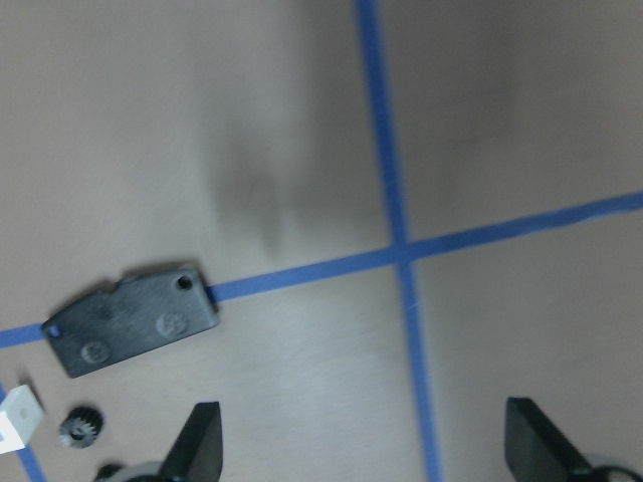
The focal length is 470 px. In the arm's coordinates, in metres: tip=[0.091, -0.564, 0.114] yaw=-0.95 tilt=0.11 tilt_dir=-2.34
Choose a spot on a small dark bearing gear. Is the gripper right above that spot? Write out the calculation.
Small dark bearing gear: pixel (78, 431)
Where the gripper would land: (343, 304)
Gap right in the picture ≈ -0.156 m
Gap up in the picture ≈ -0.073 m
Picture right, in the arm's axes = (cos(yaw), sin(yaw)) = (cos(-0.95), sin(-0.95)) = (0.582, -0.813)
Picture up, in the arm's axes = (-sin(yaw), cos(yaw)) = (0.813, 0.582)
Move = gap right × picture right + gap up × picture up = -0.156 × (0.582, -0.813) + (-0.073) × (0.813, 0.582) = (-0.150, 0.084) m
Goal = tip + move = (0.091, -0.564) + (-0.150, 0.084) = (-0.059, -0.480) m
Distance to move = √((-0.150)² + 0.084²) = 0.172 m
Lined up (within 0.02 m)? 0.172 ≥ 0.02, so no
